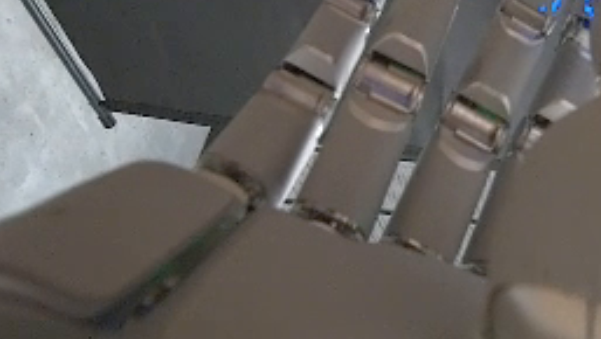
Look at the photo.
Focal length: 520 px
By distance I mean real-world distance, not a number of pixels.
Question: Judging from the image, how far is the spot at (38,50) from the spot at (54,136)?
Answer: 15.7 centimetres

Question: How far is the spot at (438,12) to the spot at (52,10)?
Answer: 87.4 centimetres

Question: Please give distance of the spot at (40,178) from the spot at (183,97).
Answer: 33.5 centimetres

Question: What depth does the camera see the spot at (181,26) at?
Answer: 83.2 centimetres

